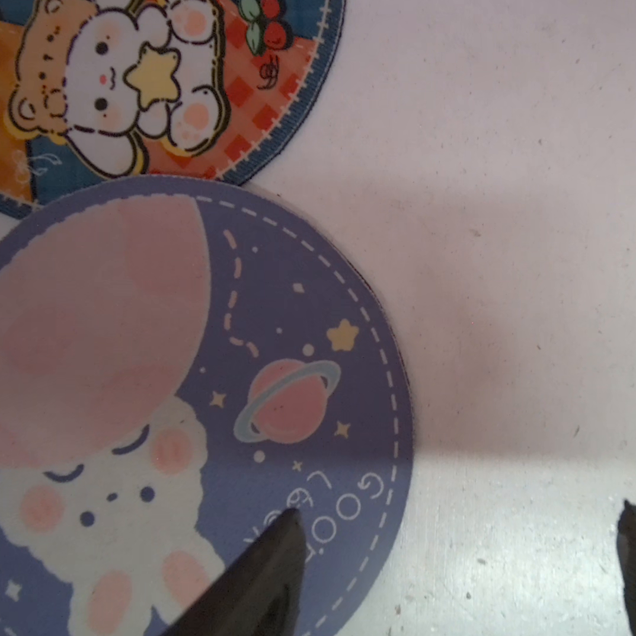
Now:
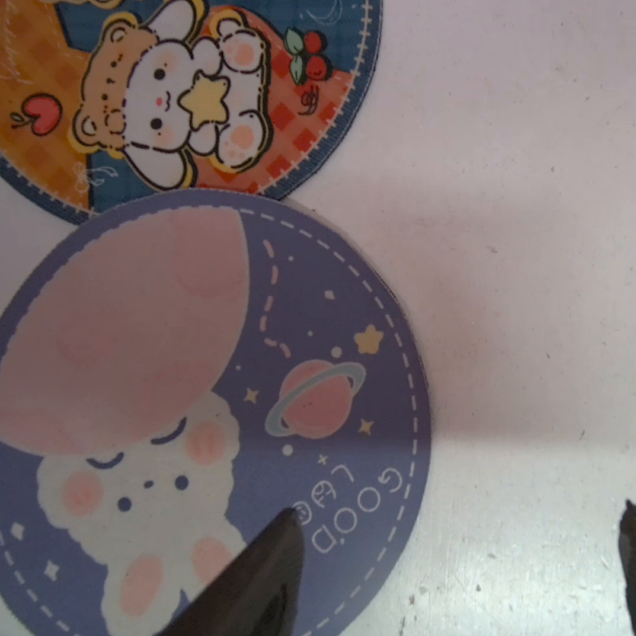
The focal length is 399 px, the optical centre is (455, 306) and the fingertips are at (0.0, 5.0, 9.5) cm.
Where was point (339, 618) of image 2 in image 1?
[321, 631]
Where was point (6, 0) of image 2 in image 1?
out of view
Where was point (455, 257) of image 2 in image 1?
[435, 242]
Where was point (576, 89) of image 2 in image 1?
[565, 50]
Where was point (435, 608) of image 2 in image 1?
[423, 618]
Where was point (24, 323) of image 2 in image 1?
out of view
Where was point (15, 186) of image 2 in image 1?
out of view
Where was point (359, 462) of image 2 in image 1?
[336, 468]
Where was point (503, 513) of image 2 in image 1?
[493, 516]
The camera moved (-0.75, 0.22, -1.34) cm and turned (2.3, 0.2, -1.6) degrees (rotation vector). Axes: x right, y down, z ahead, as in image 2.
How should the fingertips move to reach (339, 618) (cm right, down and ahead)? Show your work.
In image 1: (321, 631)
Lens distortion: small
With the camera's turn undone = (321, 631) rotated by (-2.3, -0.2, 1.6) degrees = (305, 655)
Parallax in y = 655 - 618 = 37 px
Pixels from centre = 655 - 306 = 349 px
Depth = (focal length × move down - pixels from centre × move ahead) / parallax = (399 × 0.22 - 349 × (-1.34)) / 37 = (87.78 - (-467.66)) / 37 = 555.44 / 37 = 15.0 cm
Right of the camera ≈ -4.3 cm
Down from the camera ≈ 11.0 cm
From the fingertips = (right, down, depth) - fingertips = (-4.3, 11.0, 15.0) - (0.0, 5.0, 9.5) = (-4.3, 6.0, 5.5) cm
Between the fingers? no
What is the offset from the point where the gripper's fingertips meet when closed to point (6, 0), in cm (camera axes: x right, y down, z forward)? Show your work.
In image 1: out of view, so can't triangulate
Estimated depth ≈ 16.8 cm
Right of the camera ≈ -19.0 cm
Down from the camera ≈ -12.1 cm
From the fingertips = (right, down, depth) - fingertips = (-19.0, -12.1, 16.8) - (0.0, 5.0, 9.5) = (-19.0, -17.1, 7.3) cm
Between the fingers? no
